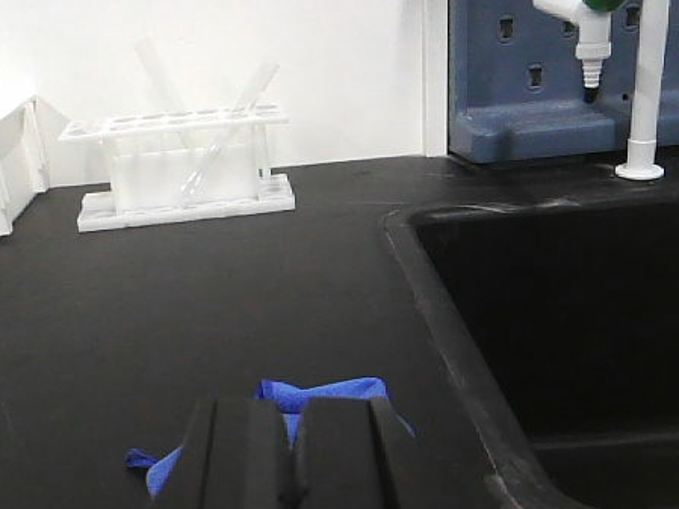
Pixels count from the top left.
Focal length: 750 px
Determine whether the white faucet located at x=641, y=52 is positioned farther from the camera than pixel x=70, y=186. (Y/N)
N
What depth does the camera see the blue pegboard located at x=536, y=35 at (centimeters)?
approx. 83.7 cm
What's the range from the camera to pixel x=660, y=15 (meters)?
approx. 0.706 m
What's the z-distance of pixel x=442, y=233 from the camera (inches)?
approx. 28.3 in
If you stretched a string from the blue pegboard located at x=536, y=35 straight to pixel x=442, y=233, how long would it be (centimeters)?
approx. 27.3 cm
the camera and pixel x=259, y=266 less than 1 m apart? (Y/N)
Y
